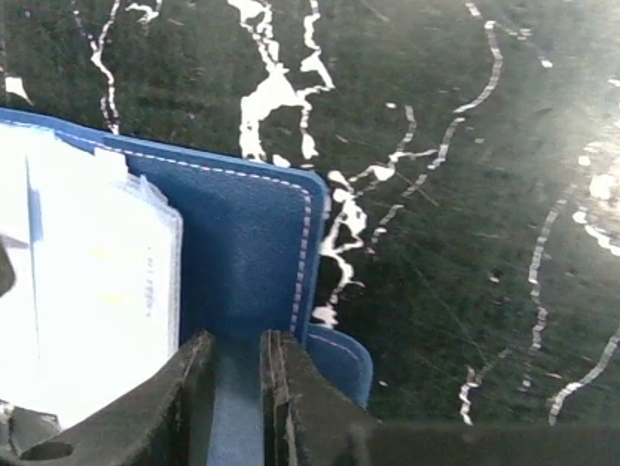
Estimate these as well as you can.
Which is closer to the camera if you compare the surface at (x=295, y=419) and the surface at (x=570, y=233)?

The surface at (x=295, y=419)

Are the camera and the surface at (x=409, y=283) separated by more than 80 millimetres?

Yes

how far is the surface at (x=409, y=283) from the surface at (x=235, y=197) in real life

~48 millimetres

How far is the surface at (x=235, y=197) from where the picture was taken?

~146 millimetres

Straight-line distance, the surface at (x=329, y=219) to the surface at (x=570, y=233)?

~53 millimetres

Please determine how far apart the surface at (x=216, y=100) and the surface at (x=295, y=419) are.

~84 millimetres

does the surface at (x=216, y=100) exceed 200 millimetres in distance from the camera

No

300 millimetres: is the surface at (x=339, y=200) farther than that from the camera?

No

